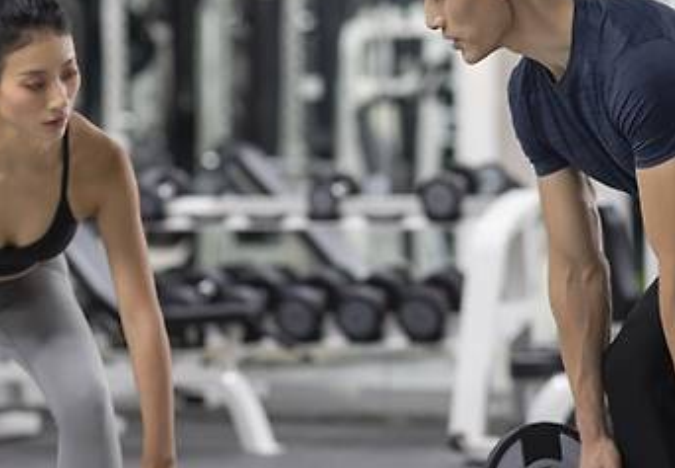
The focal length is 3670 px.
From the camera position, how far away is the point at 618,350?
4.49 meters

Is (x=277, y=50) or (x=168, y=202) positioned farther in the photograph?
(x=277, y=50)

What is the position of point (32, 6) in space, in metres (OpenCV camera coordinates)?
(-0.39, -0.29, 4.68)

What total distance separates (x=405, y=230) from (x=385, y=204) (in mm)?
337

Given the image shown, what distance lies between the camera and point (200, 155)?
1568 centimetres

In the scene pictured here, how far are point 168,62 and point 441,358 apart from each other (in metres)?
4.56

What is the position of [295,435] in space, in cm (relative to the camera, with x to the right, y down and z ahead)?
(-12, 59, 1077)

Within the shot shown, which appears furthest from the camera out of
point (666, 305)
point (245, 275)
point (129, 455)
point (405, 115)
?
point (405, 115)

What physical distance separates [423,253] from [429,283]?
2.12 m

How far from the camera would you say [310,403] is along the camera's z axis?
11.9m

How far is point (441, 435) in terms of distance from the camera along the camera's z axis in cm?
1062

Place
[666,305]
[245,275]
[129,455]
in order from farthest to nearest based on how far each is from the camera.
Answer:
[245,275]
[129,455]
[666,305]

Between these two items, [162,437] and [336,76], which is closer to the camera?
[162,437]

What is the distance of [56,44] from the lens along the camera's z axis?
4.68 m

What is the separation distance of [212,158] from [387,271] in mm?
3781

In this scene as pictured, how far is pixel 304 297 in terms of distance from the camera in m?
10.7

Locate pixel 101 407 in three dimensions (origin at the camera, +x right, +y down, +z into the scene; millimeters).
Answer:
(-321, 236, 4985)

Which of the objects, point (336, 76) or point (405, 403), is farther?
point (336, 76)

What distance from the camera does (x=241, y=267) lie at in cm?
1187

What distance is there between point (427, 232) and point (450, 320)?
2183 mm

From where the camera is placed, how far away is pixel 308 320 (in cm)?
1077

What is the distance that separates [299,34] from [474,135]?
2.05 metres

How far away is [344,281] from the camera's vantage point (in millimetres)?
11216
